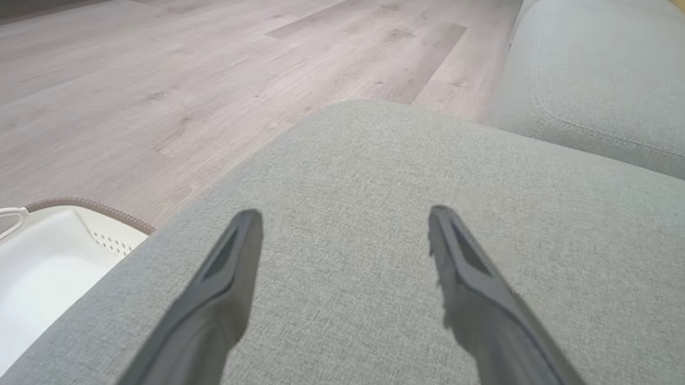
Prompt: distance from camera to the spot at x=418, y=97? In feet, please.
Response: approx. 4.7 feet

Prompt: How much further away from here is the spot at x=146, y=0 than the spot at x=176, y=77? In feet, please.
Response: approx. 2.1 feet

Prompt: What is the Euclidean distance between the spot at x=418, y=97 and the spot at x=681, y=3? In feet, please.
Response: approx. 4.2 feet

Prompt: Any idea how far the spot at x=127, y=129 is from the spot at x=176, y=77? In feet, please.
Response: approx. 1.1 feet

